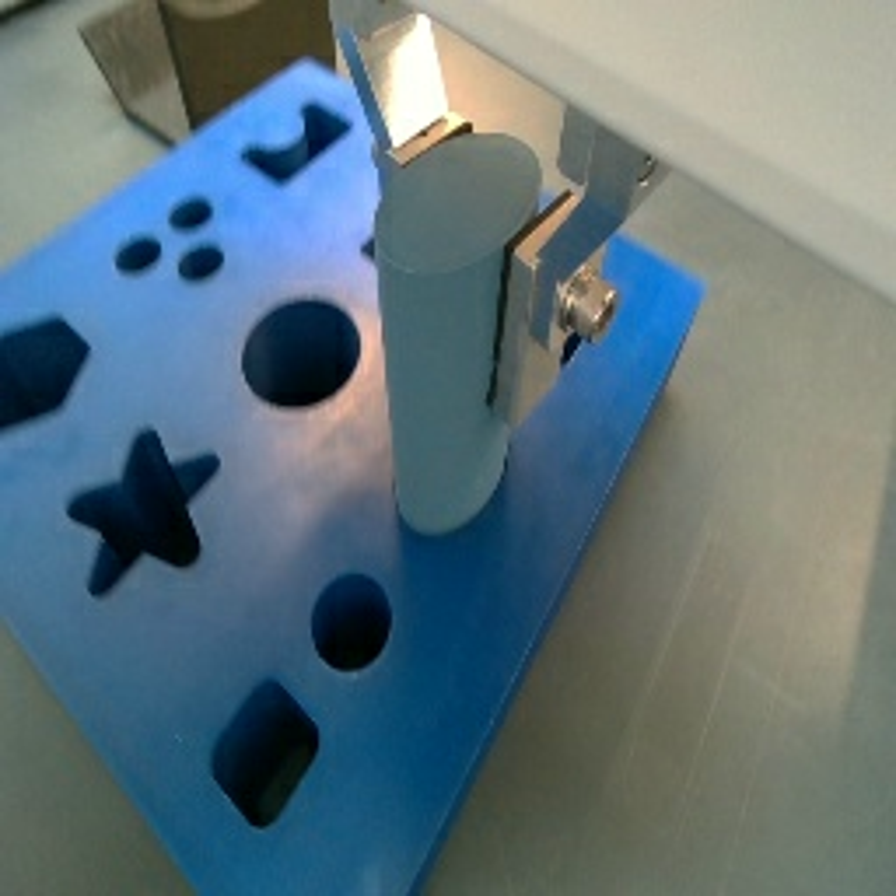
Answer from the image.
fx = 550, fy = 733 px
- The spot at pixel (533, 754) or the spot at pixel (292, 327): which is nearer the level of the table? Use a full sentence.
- The one that's lower is the spot at pixel (533, 754).
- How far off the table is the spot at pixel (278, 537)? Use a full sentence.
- Relative to the table, the height of the spot at pixel (278, 537) is 4.9 centimetres.
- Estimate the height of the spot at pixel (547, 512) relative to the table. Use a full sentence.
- Relative to the table, the height of the spot at pixel (547, 512) is 4.8 centimetres.
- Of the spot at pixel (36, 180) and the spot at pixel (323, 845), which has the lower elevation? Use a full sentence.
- The one that's lower is the spot at pixel (36, 180).
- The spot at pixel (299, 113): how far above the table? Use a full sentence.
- Measured up from the table, the spot at pixel (299, 113) is at 4.8 centimetres.
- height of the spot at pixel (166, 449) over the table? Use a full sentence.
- Measured up from the table, the spot at pixel (166, 449) is at 4.9 centimetres.
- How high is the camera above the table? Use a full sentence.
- The lens's height over the table is 19.8 centimetres.
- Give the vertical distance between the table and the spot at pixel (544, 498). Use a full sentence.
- Relative to the table, the height of the spot at pixel (544, 498) is 4.9 centimetres.
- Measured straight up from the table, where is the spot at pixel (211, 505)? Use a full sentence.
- The spot at pixel (211, 505) is 4.9 centimetres above the table.
